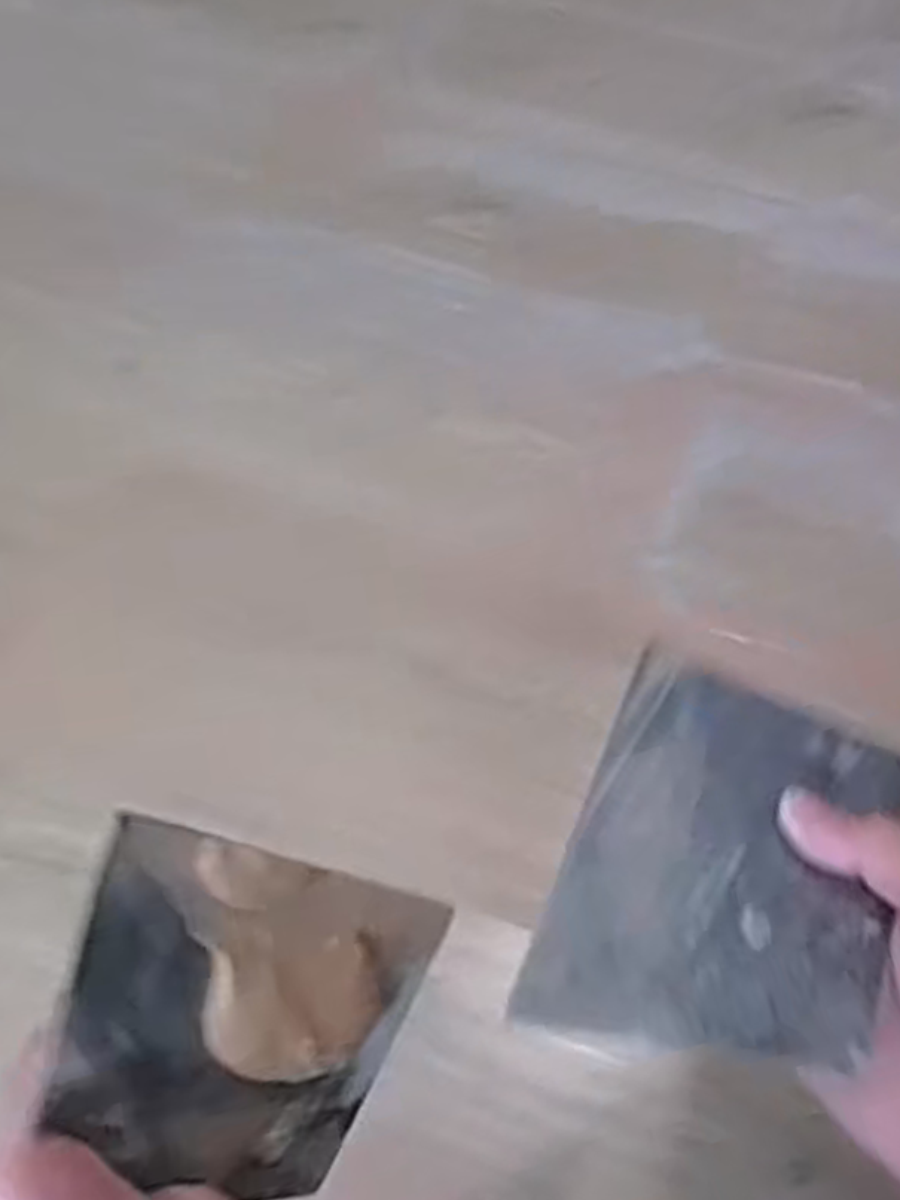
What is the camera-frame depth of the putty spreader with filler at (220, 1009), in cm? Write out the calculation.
Opposite edges: (252, 844), (149, 1190)
Actual size across the view ≈ 9.6 cm
Size in pixels = √((252 − 149)² + (1190 − 844)²) = 361 px
Focal length ≈ 1110 px
Depth = focal length × actual size ÷ size in pixels = 1110 × 9.6 ÷ 361 = 29.5 cm
